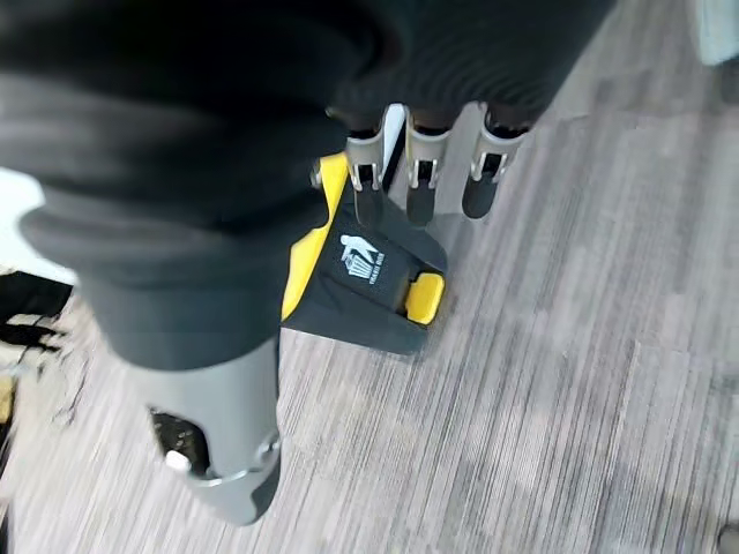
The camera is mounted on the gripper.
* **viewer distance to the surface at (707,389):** 0.485 m
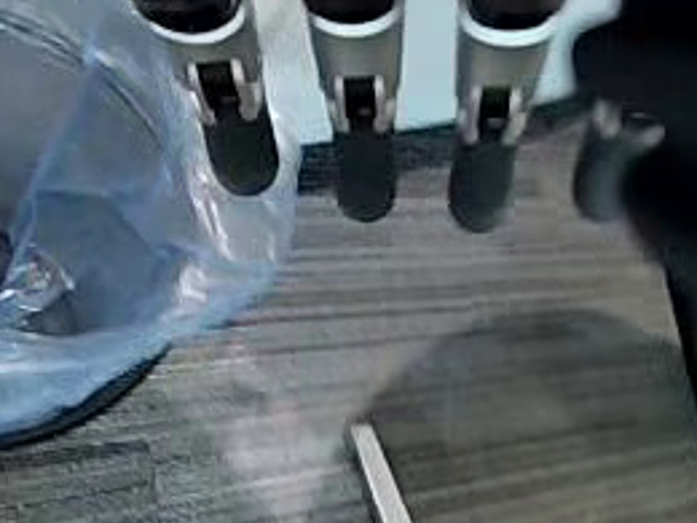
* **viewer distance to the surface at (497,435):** 0.738 m
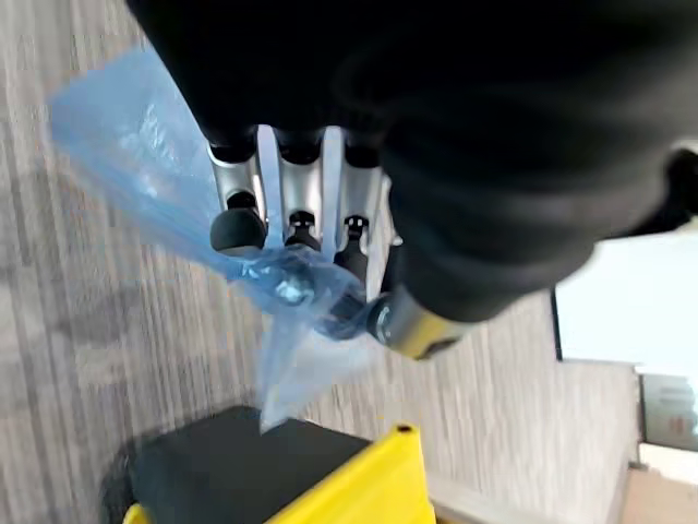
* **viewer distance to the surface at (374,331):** 0.123 m
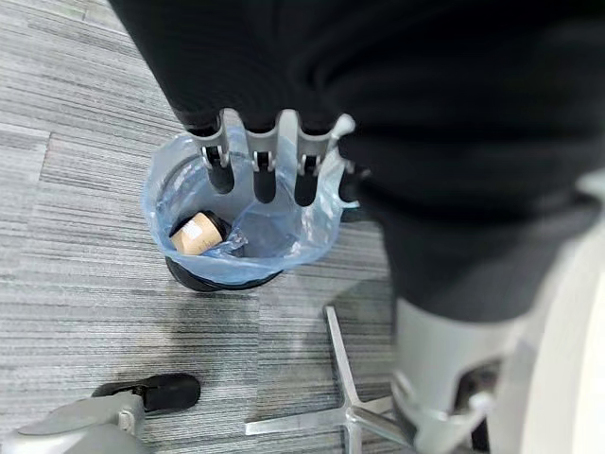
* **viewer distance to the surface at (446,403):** 0.075 m
